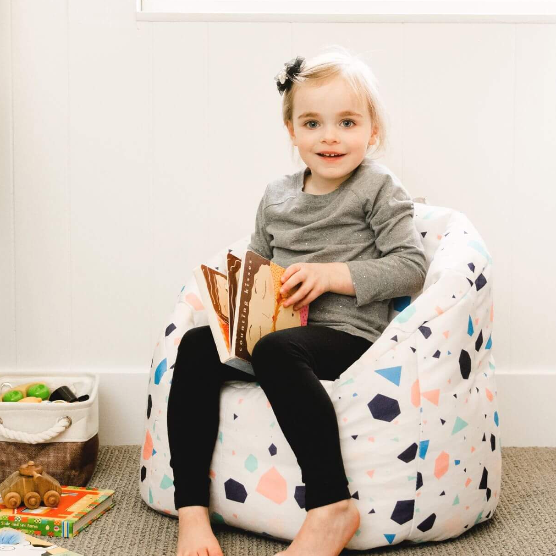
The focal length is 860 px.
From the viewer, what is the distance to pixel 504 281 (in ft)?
6.08

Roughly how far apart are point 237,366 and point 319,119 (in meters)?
0.44

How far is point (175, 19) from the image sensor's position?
1771 millimetres

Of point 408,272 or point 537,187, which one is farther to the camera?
point 537,187

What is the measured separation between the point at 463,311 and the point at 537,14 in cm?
77

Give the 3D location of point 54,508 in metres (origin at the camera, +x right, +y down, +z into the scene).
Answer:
(-0.37, 0.38, 1.46)

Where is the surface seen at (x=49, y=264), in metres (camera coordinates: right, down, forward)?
(-0.49, -0.03, 1.86)

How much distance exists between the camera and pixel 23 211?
1.84m

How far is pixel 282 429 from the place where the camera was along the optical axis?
4.23ft

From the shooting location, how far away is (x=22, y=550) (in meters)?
1.31

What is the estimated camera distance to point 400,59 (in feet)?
5.87

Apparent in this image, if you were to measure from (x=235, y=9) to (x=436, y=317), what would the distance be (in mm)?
895

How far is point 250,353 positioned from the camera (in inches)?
54.5

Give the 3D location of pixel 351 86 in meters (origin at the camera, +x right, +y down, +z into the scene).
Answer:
(0.13, -0.33, 1.47)

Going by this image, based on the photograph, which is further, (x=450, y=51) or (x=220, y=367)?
(x=450, y=51)

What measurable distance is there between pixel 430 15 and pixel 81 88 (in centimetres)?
75

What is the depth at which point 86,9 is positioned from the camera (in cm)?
178

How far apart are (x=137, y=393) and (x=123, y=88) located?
65cm

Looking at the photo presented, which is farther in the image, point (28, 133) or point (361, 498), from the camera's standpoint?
point (28, 133)

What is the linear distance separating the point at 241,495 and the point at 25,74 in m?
1.01

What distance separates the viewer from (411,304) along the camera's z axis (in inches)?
52.4
